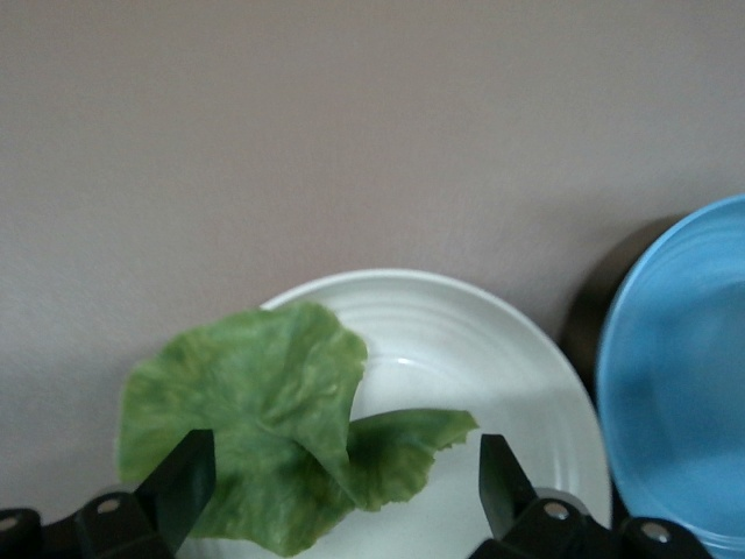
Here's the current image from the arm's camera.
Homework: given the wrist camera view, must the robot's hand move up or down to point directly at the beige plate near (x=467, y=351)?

Up, in its own frame.

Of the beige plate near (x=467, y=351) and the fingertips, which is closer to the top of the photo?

The beige plate near (x=467, y=351) is closer to the top edge than the fingertips.

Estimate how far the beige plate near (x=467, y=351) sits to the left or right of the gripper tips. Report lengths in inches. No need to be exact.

My estimate is 2 inches right.

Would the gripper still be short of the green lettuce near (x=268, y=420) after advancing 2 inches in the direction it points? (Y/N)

N

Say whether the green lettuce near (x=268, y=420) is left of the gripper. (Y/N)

Y

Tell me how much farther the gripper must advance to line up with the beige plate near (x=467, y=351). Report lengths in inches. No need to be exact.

2 inches forward.

